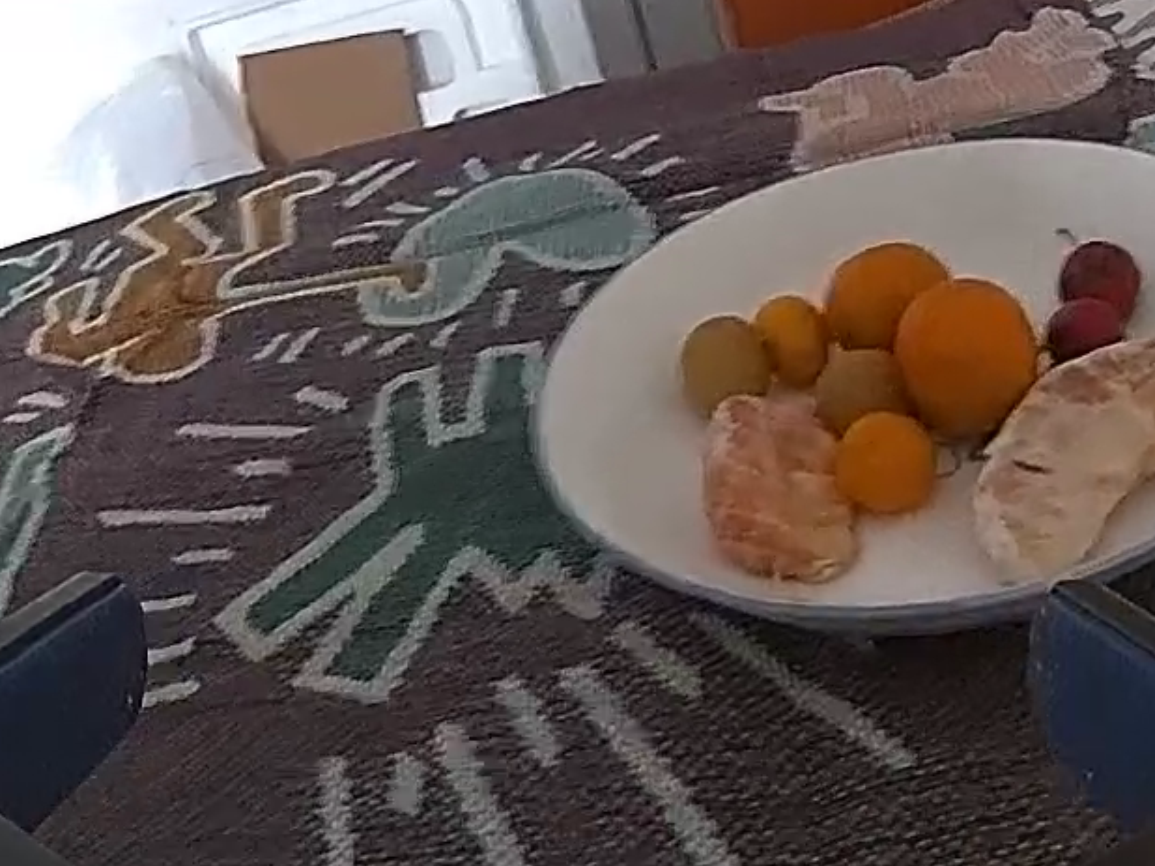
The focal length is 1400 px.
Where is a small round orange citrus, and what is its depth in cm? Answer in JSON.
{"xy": [965, 350], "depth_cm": 33.9}
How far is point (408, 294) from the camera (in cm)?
52.3
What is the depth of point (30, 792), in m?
0.106
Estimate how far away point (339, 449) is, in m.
0.440
